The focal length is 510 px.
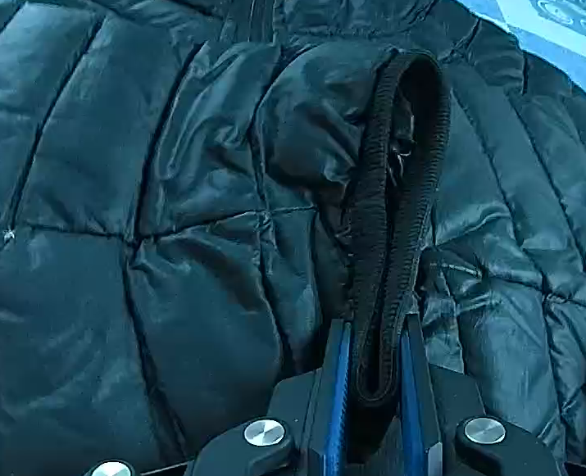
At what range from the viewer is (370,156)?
0.153 m

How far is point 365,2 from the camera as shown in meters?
0.263

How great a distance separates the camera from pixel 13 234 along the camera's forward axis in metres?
0.138

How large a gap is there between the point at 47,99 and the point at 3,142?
2.5 cm

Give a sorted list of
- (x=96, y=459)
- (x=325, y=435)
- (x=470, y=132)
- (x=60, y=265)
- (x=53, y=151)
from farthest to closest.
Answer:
(x=470, y=132) > (x=53, y=151) > (x=60, y=265) > (x=96, y=459) > (x=325, y=435)

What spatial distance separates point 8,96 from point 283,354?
139 mm

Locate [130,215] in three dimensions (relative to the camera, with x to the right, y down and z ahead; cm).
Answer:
(-5.2, -0.6, 15.5)

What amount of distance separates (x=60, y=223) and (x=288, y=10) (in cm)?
16.7

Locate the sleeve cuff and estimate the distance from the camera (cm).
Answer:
(401, 187), 15.3 cm

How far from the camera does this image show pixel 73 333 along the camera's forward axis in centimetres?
12.9

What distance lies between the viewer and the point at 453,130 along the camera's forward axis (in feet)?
0.675

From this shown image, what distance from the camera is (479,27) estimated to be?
0.279 metres

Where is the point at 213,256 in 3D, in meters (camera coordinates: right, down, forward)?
(-0.025, 0.006, 0.153)

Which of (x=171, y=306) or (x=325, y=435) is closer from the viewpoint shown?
(x=325, y=435)

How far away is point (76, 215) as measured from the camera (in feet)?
0.488

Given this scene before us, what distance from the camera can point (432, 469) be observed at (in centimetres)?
7.3

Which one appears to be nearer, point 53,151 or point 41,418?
point 41,418

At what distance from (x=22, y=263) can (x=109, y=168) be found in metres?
0.045
